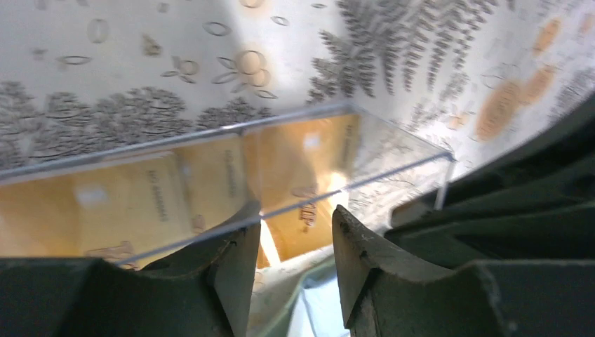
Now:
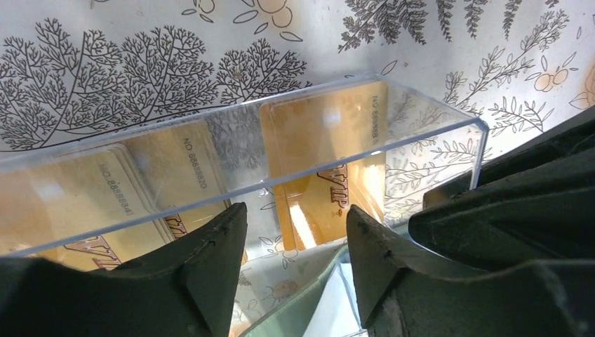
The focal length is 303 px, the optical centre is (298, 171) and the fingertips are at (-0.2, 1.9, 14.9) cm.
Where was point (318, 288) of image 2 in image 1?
[287, 316]
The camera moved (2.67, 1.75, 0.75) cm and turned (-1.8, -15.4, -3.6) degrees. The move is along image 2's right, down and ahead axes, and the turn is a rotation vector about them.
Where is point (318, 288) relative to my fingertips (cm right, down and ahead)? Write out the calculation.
Same point in image 1: (287, 316)
Lens distortion: small
Corrected for the turn = (287, 316) rotated by (1.8, 15.4, 3.6) degrees = (360, 309)
Parallax in x = 360 - 318 = 42 px
Pixels from centre = 360 - 298 = 62 px
Depth = (focal length * move right - pixels from centre * move ahead) / parallax = (303 * 2.67 - 62 * 0.75) / 42 = (809.01 - 46.5) / 42 = 762.51 / 42 = 18.2 cm
Right of the camera = (x - centre x) * depth / focal length = (318 - 298) * 18.2 / 303 = 1.2 cm
Down from the camera = (y - centre y) * depth / focal length = (288 - 171) * 18.2 / 303 = 7.0 cm
From the fingertips = (right, down, depth) - fingertips = (1.2, 7.0, 18.2) - (-0.2, 1.9, 14.9) = (1.4, 5.1, 3.3) cm
Between the fingers? no
